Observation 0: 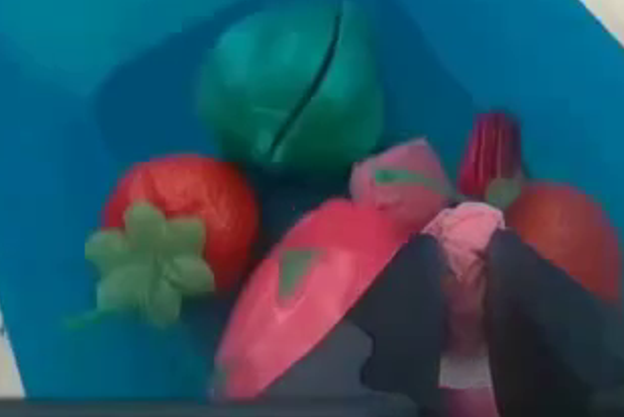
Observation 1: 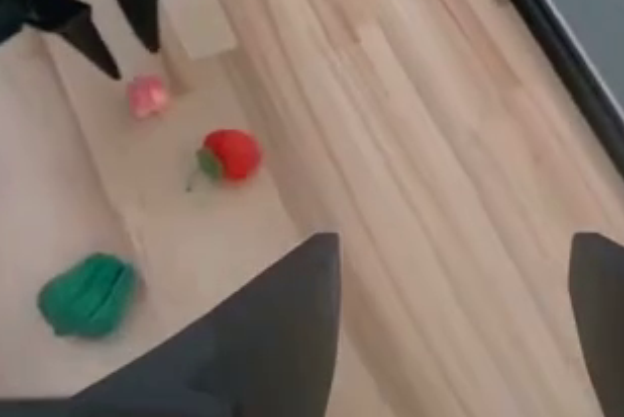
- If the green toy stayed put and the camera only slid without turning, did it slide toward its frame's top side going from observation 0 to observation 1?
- Yes.
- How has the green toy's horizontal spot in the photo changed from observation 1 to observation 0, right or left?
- Right.
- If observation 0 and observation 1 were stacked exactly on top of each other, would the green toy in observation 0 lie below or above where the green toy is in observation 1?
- Above.
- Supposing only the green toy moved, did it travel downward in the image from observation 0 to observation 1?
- Yes.
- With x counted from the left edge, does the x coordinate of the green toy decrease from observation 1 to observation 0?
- No.
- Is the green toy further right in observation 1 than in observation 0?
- No.
